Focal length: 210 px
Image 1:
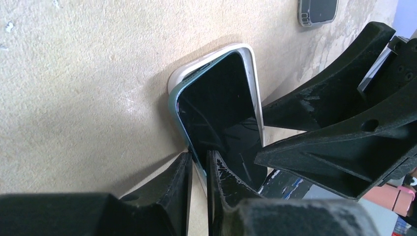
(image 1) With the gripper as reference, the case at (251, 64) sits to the right.
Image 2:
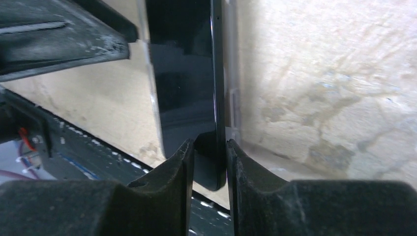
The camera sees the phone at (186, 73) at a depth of fourteen centimetres.
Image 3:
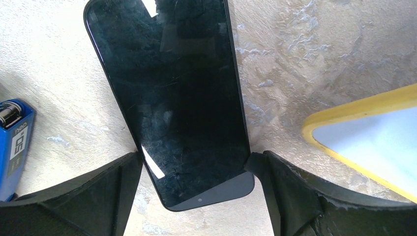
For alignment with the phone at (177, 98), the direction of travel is left.
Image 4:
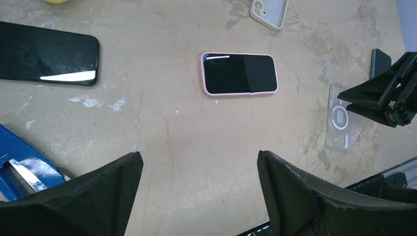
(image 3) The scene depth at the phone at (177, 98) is thirteen centimetres.
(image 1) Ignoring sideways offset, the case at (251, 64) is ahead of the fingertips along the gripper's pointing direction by six centimetres.
